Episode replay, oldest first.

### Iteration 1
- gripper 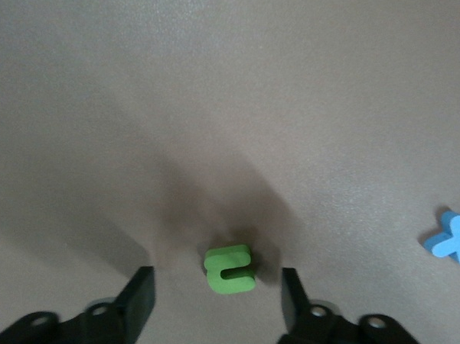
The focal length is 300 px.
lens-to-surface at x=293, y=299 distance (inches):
5
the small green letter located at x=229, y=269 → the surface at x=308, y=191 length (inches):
2

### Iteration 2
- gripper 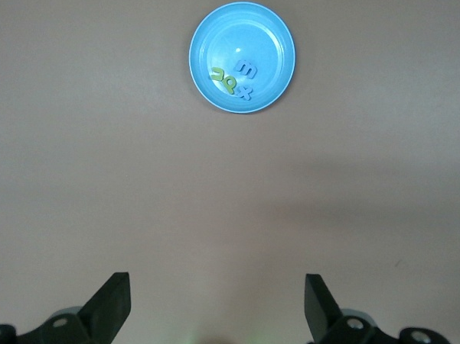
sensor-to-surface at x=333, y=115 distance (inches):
23
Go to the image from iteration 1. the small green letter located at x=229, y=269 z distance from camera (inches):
6
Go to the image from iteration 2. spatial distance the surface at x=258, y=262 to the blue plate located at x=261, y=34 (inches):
18
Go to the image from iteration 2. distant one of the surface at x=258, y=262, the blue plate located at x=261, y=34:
surface at x=258, y=262
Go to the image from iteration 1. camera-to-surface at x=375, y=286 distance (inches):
6
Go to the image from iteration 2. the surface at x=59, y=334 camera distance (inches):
4
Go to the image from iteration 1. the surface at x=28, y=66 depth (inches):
5
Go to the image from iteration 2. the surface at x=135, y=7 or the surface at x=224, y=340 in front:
surface at x=135, y=7
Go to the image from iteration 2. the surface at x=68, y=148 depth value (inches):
25
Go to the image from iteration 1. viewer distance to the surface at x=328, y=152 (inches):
6
